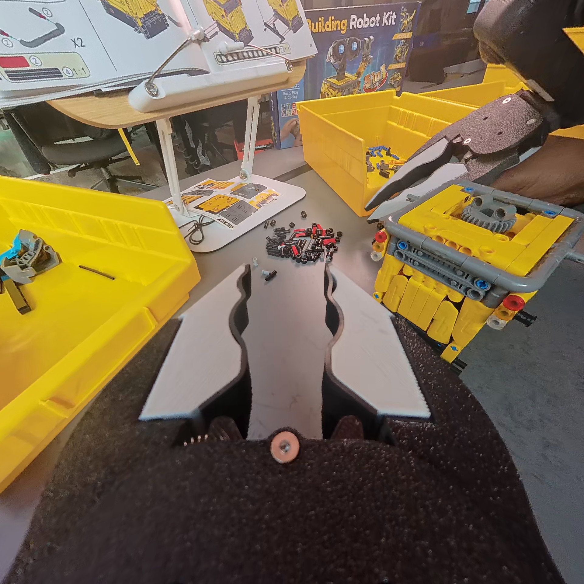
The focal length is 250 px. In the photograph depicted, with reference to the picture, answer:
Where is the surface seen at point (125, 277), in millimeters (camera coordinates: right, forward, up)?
(-195, 287, 17)

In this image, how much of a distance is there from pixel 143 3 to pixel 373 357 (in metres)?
0.33

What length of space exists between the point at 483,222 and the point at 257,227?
0.27m

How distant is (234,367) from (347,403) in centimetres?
3.5

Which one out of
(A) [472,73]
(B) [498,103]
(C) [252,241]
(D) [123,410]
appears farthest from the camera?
(A) [472,73]

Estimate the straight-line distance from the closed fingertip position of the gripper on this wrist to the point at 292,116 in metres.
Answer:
0.56

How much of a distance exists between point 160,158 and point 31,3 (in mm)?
1848

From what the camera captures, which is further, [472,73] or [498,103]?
[472,73]

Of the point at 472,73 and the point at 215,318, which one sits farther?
the point at 472,73

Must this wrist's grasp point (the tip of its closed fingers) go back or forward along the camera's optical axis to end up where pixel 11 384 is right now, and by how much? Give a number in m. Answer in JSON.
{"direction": "forward", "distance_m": 0.047}

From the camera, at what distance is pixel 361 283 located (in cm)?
26.8

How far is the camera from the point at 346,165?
34.5 cm

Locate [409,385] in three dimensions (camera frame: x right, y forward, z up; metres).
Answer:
(0.033, 0.070, -0.027)

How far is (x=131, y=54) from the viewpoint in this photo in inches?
8.07

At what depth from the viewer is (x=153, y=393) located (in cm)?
6.7

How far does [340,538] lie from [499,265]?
0.14 meters

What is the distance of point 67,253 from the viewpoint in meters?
0.31

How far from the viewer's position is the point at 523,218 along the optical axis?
0.532ft

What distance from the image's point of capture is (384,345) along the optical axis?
0.08m

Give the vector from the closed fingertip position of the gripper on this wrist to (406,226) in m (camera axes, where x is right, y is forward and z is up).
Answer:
(0.074, 0.006, 0.028)

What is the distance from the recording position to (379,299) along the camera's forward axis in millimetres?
204

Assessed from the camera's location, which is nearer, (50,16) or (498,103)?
(50,16)

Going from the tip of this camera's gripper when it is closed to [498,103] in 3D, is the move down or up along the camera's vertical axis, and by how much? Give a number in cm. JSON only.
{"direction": "up", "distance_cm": 16.0}

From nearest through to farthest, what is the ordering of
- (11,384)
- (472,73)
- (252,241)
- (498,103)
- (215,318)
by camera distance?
1. (215,318)
2. (11,384)
3. (498,103)
4. (252,241)
5. (472,73)

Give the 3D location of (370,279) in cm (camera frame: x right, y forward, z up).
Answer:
(8.7, 27.0, 1.3)

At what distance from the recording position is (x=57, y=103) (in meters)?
0.19

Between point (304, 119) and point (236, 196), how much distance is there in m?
0.20
